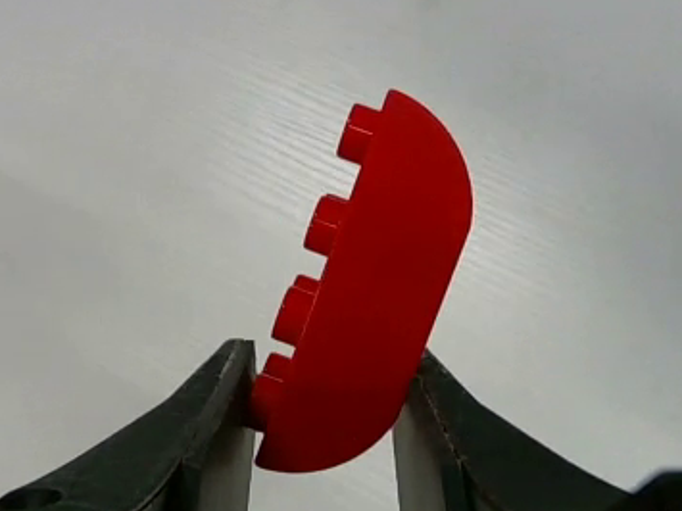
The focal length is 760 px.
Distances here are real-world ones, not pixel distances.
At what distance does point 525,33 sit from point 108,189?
0.722 feet

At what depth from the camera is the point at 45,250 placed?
0.386 metres

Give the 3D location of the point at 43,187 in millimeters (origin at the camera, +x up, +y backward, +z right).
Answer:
(36, -396, -158)

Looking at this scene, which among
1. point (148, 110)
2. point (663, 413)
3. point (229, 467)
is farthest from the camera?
point (148, 110)

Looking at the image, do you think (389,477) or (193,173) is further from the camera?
(193,173)

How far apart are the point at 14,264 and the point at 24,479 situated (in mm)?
109

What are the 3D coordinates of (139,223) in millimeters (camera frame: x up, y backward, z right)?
(16, -378, -101)

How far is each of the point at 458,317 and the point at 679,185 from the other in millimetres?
110

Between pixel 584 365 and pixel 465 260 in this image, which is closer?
pixel 584 365

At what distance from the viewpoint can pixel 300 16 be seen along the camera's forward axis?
38.6 cm

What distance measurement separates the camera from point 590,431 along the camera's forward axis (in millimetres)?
311

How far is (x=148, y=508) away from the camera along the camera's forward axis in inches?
2.72

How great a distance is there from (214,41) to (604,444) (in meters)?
0.270

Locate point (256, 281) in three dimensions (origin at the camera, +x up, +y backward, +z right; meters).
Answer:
(-0.012, -0.357, -0.040)

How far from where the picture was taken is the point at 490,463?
85mm

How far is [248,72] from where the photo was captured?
38.5cm

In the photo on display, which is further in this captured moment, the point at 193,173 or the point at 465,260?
the point at 193,173

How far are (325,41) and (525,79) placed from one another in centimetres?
10.1

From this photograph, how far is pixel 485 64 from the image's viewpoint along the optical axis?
0.358 metres

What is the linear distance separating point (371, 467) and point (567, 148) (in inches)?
6.50

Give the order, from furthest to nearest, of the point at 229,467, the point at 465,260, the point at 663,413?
the point at 465,260 > the point at 663,413 > the point at 229,467

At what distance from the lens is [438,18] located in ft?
1.211

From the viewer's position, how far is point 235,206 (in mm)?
369
